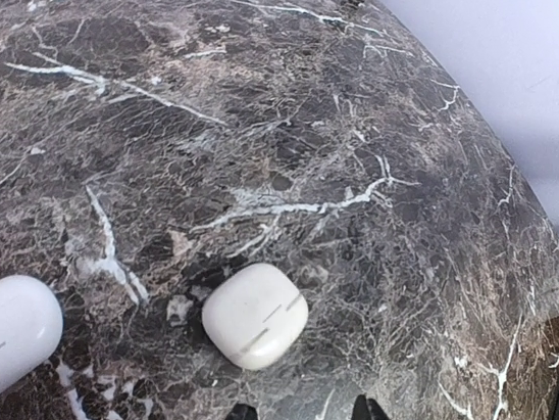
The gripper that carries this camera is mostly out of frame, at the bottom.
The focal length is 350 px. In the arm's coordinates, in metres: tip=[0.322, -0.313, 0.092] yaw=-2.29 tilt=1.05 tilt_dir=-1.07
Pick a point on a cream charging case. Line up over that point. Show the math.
Cream charging case: at (19, 308)
Where the gripper would land: (222, 414)
Offset right in the picture ≈ -0.099 m
Offset up in the picture ≈ 0.029 m
Picture right, in the arm's axes = (cos(yaw), sin(yaw)) = (cos(-2.29), sin(-2.29)) = (-0.659, -0.752)
Picture up, in the arm's axes = (-sin(yaw), cos(yaw)) = (0.752, -0.659)
Move = offset right × picture right + offset up × picture up = -0.099 × (-0.659, -0.752) + 0.029 × (0.752, -0.659) = (0.087, 0.055) m
New position = tip + move = (0.322, -0.313) + (0.087, 0.055) = (0.409, -0.258) m
Length of the move = √(0.087² + 0.055²) = 0.103 m
Lined up before moving (within 0.02 m)? 0.103 ≥ 0.02, so no
